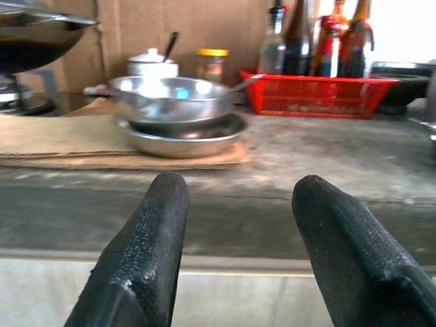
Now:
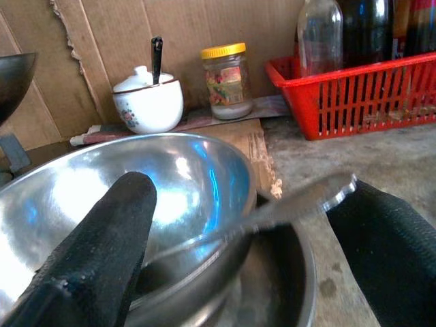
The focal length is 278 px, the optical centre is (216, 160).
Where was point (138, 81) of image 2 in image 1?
[150, 57]
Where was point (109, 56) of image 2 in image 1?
[126, 36]
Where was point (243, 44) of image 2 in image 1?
[227, 51]
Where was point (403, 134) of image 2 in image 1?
[306, 119]
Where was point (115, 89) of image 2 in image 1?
[131, 59]
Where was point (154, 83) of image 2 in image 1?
[163, 61]
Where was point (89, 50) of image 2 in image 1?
[112, 27]
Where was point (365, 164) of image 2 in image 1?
[282, 125]
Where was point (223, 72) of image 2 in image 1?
[209, 66]
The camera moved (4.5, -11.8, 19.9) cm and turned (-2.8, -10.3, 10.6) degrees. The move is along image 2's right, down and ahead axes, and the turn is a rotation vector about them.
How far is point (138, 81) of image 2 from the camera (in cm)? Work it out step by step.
Same point in image 1: (150, 57)
Lens distortion: small
Corrected for the turn = (150, 57) rotated by (2.8, 10.3, -10.6) degrees = (182, 54)
Shift in x = 182 - 138 = 44 px
Pixels from centre = 182 - 216 = -34 px
Depth = (focal length * move right - pixels from centre * move ahead) / shift = (278 * 4.5 - (-34) * 19.9) / 44 = (1251 - (-676.6)) / 44 = 1927.6 / 44 = 43.8 cm
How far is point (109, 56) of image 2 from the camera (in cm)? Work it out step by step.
Same point in image 1: (126, 36)
Lens distortion: small
Corrected for the turn = (126, 36) rotated by (2.8, 10.3, -10.6) degrees = (156, 40)
Shift in x = 156 - 109 = 47 px
Pixels from centre = 156 - 216 = -60 px
Depth = (focal length * move right - pixels from centre * move ahead) / shift = (278 * 4.5 - (-60) * 19.9) / 47 = (1251 - (-1194)) / 47 = 2445 / 47 = 52.0 cm
